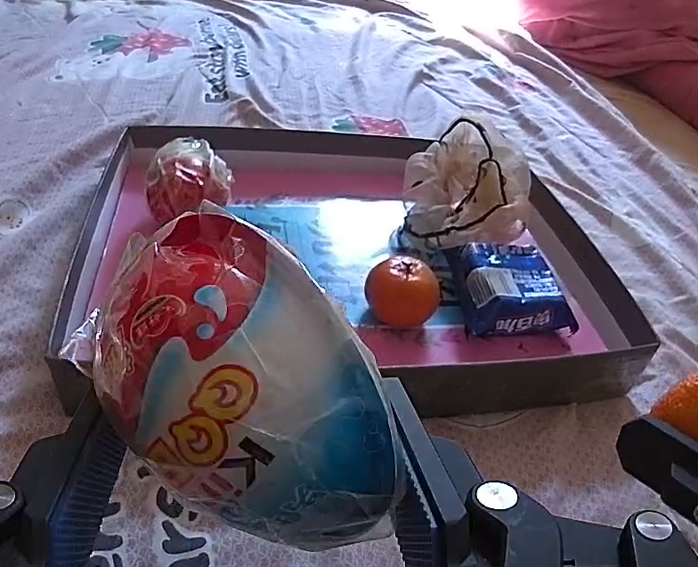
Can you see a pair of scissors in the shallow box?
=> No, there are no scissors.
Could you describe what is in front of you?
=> A shallow open box with a pink inside sits on a patterned bed sheet, holding an orange fruit, a blue packet, a pale ruffled item with a dark cord and a round red wrapped item. In the foreground, black gripper jaws are around a large egg-shaped item in clear wrapping, coloured red, white and blue. Part of another orange item is visible at the right edge.
Determine the distance from the wrapped toy egg at (251, 383) to the tray at (527, 389). Round it.
=> 0.20 m
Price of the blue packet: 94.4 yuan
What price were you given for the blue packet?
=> The blue packet's price is 94.4 yuan.
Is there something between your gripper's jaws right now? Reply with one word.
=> Yes
